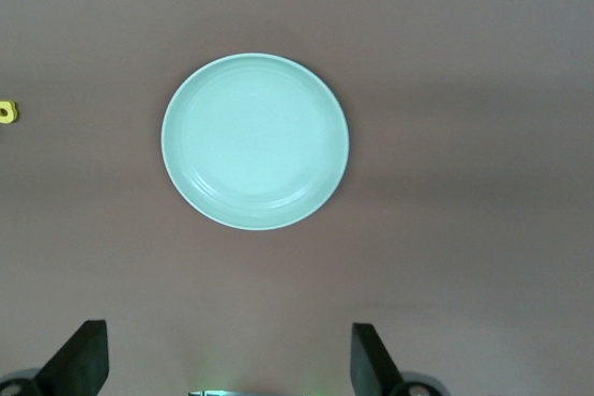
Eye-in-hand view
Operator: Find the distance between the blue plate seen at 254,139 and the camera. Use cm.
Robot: I'd estimate 45.6 centimetres.
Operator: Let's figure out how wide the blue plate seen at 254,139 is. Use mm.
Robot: Around 198 millimetres across.
